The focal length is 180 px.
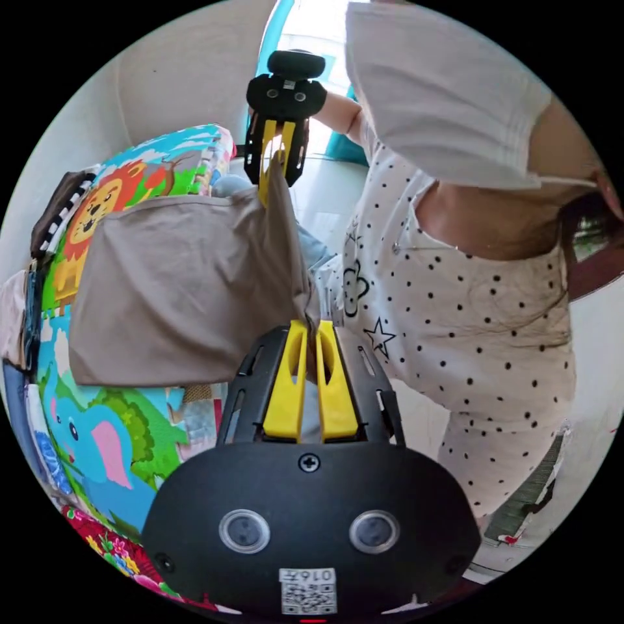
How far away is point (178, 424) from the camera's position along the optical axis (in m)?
0.238
